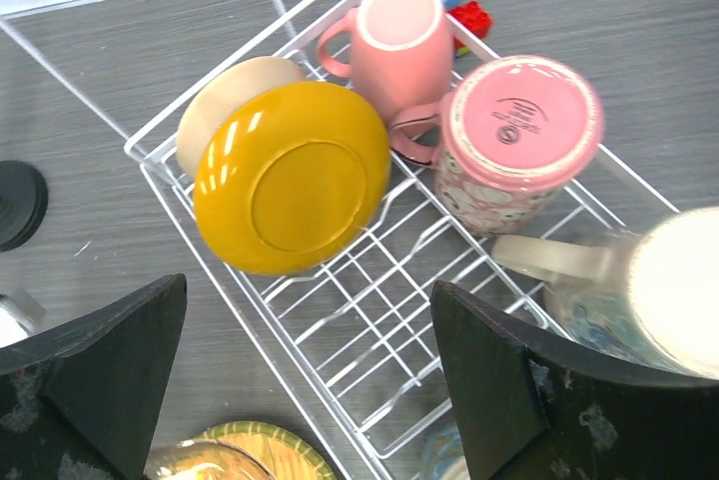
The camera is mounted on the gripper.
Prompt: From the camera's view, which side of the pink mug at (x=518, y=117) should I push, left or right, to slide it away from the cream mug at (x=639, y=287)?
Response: right

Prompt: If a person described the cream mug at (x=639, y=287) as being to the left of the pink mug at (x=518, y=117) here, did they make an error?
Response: yes

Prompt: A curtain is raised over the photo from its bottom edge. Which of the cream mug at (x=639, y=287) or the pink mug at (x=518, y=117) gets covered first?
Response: the cream mug

